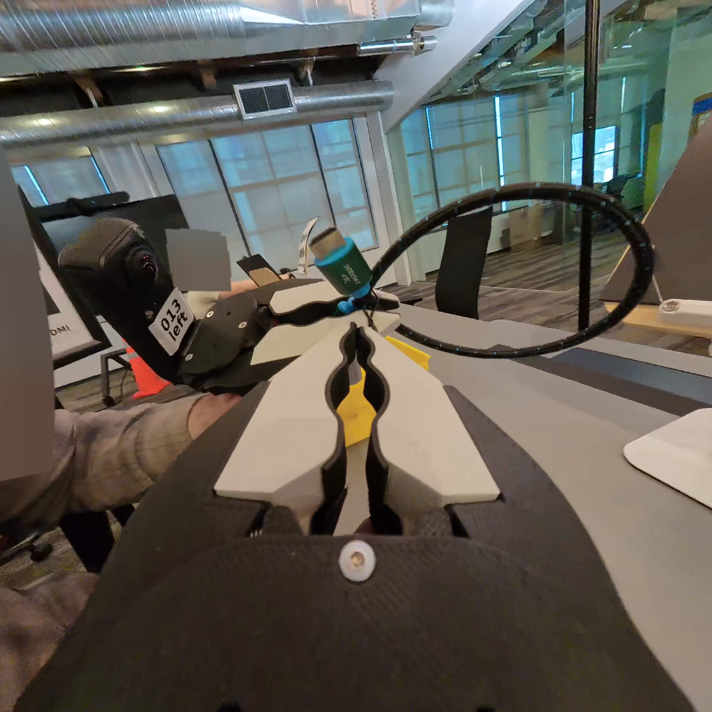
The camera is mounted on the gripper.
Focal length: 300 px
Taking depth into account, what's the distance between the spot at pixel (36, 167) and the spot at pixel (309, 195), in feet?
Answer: About 10.9 ft.
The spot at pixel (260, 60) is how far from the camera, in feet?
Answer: About 10.8 ft.
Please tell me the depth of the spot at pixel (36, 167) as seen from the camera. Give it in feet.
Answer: About 11.5 ft.
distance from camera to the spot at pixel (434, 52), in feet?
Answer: About 11.0 ft.
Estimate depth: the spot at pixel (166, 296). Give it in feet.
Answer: About 0.6 ft.
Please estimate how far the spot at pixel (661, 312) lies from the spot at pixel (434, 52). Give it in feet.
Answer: About 15.1 ft.
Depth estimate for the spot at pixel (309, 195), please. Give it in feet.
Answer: About 15.9 ft.
